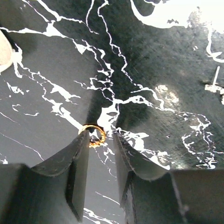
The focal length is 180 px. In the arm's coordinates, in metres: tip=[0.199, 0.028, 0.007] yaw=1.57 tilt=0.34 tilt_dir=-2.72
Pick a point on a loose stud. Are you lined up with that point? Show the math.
Loose stud: pixel (216, 85)
Spot straight below the gripper: (103, 134)
Offset right in the image ≈ 0.073 m
Offset up in the image ≈ 0.050 m
Image right, in the arm's axes = (cos(yaw), sin(yaw)) = (cos(1.57), sin(1.57)) = (0.001, 1.000)
Image up, in the arm's axes = (-sin(yaw), cos(yaw)) = (-1.000, 0.001)
Move = offset right × image right + offset up × image up = 0.073 × (0.001, 1.000) + 0.050 × (-1.000, 0.001) = (-0.050, 0.073) m
Goal = tip + move = (0.199, 0.028) + (-0.050, 0.073) = (0.149, 0.101) m
Length of the move = √((-0.050)² + 0.073²) = 0.088 m
Lined up (within 0.02 m)? 0.088 ≥ 0.02, so no
